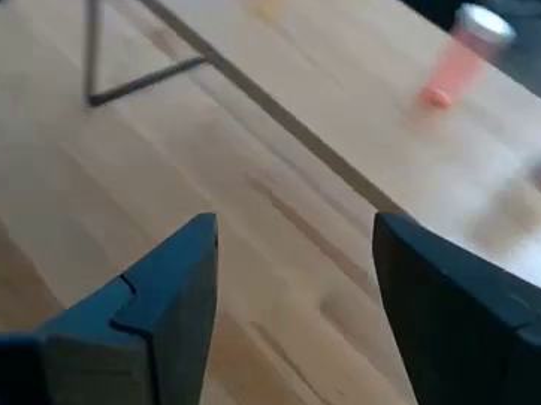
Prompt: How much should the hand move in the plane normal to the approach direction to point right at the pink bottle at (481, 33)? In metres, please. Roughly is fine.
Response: It's 0.12 metres right and 0.02 metres up in the gripper's frame.

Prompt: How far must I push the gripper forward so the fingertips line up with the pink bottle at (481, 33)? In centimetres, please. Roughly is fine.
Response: 19 centimetres ahead.

